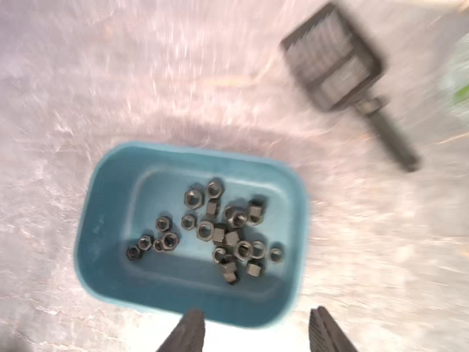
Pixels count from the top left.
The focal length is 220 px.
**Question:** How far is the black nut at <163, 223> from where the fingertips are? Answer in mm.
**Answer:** Approx. 237 mm.

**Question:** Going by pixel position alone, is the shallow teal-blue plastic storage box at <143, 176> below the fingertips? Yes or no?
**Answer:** No.

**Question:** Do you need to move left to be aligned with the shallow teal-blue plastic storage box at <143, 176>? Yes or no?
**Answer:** Yes.

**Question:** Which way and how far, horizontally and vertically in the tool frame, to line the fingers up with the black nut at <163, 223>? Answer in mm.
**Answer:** Left: 122 mm; down: 77 mm.

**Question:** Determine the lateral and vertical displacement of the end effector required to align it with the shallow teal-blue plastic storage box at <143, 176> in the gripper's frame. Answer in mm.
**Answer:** Left: 155 mm; down: 29 mm.

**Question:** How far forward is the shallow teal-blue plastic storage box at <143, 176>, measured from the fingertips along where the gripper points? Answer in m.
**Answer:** Approx. 0.224 m.

